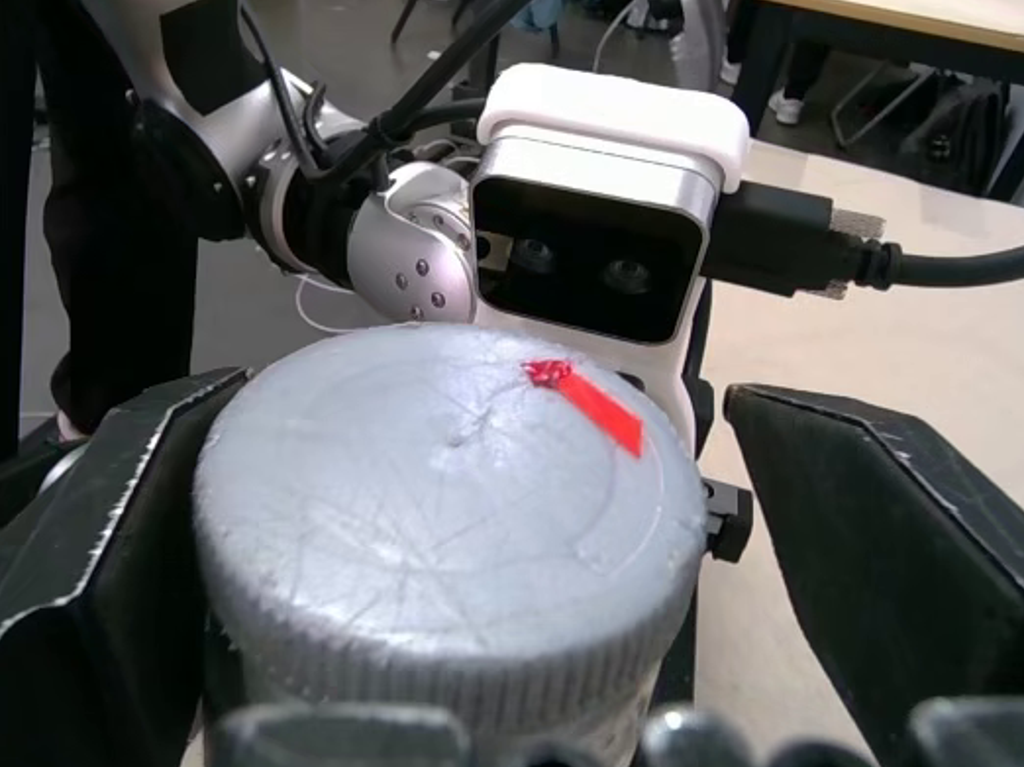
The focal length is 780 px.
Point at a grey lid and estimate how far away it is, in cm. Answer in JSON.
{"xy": [422, 532], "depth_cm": 6.5}
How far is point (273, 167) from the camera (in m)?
0.314
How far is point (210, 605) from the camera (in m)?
0.066
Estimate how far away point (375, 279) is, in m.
0.301
